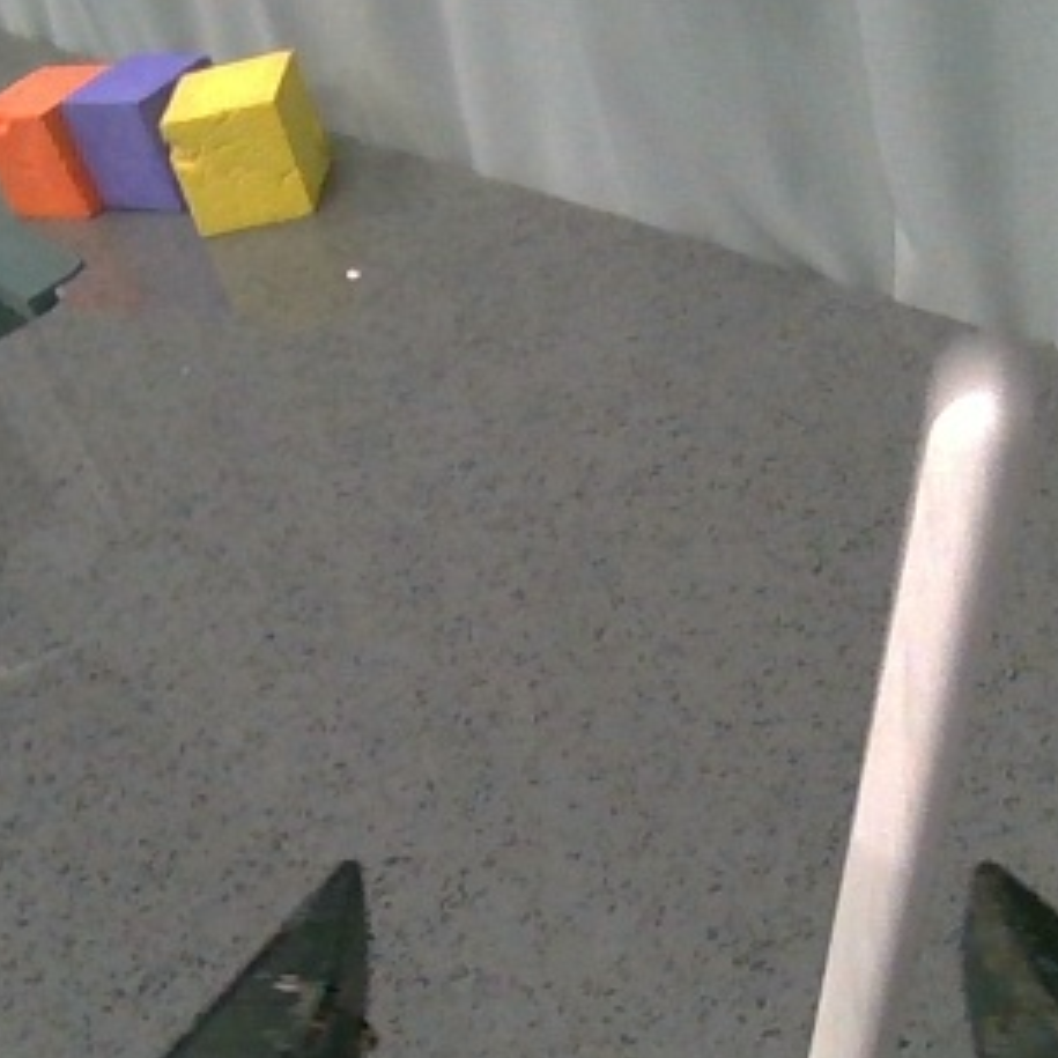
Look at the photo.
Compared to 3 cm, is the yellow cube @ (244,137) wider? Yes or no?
Yes
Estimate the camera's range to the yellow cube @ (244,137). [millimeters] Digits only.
672
